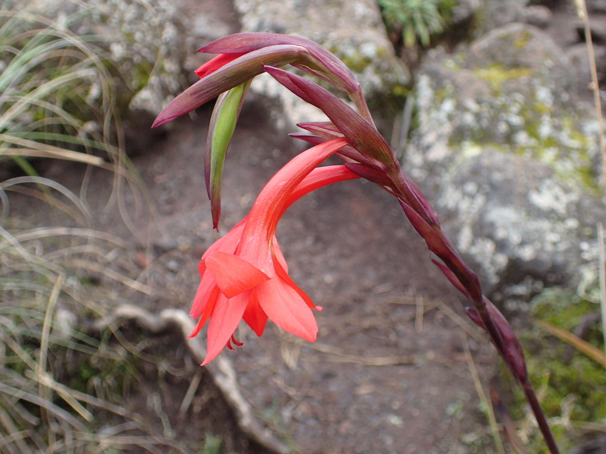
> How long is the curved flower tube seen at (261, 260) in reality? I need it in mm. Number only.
73
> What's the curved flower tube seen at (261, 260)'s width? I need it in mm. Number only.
35
